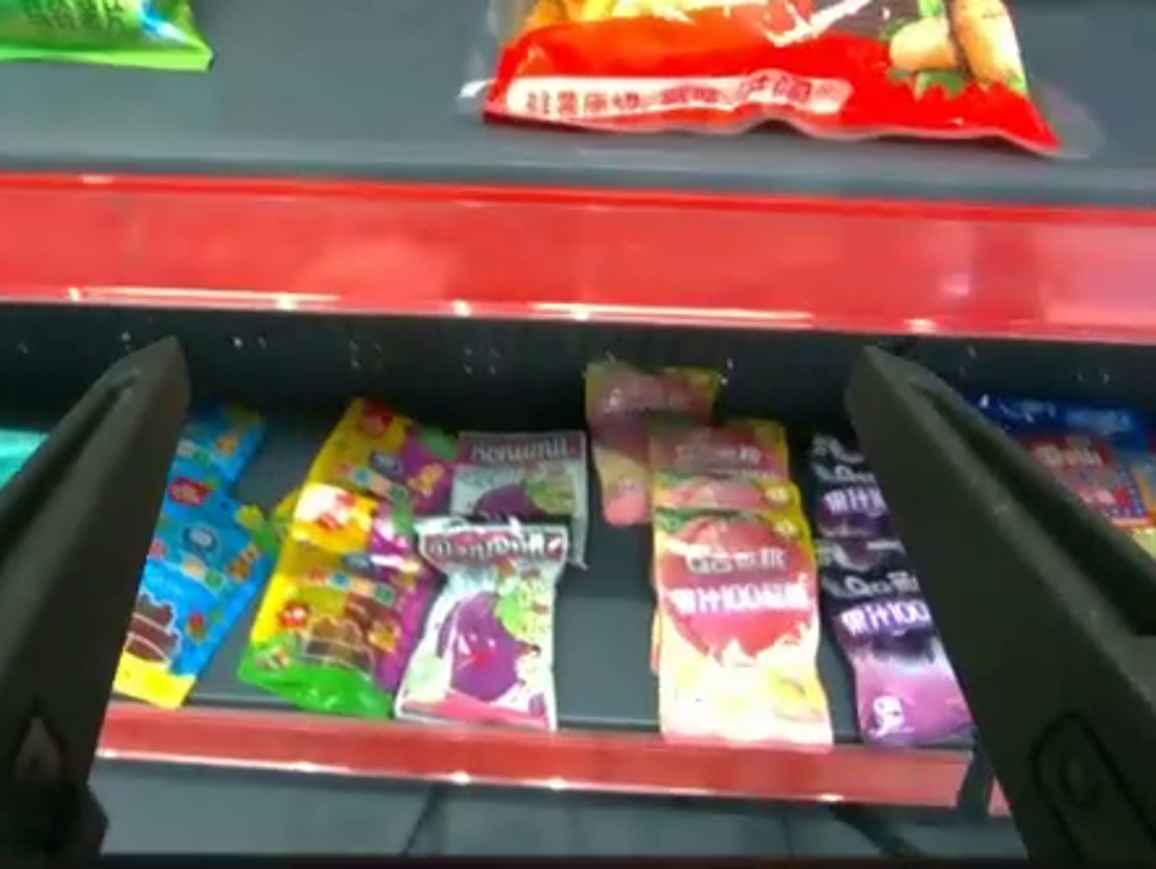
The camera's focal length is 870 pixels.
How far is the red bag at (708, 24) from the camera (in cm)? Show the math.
Actual span ≈ 15.7 cm
Edges: (508, 14), (1014, 40)
Span in pixels = √((1014 - 508)² + (40 - 14)²) = 507 px
Depth = focal length · actual span / span in pixels = 870 · 15.7 / 507 = 26.9 cm
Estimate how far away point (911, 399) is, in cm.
11.6
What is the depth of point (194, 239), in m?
0.270
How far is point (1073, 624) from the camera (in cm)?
8.3
